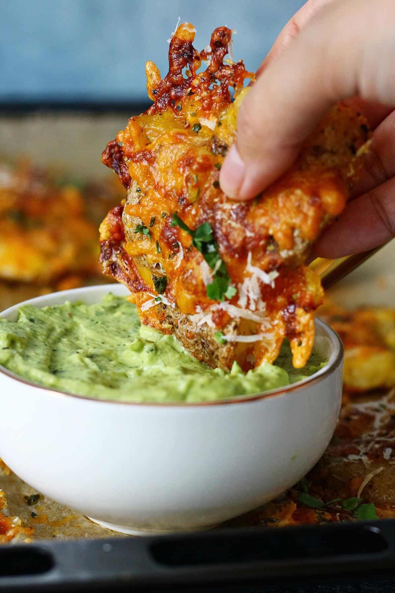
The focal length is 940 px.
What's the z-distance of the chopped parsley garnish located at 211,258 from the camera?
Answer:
252 millimeters.
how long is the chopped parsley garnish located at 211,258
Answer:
27 millimeters.
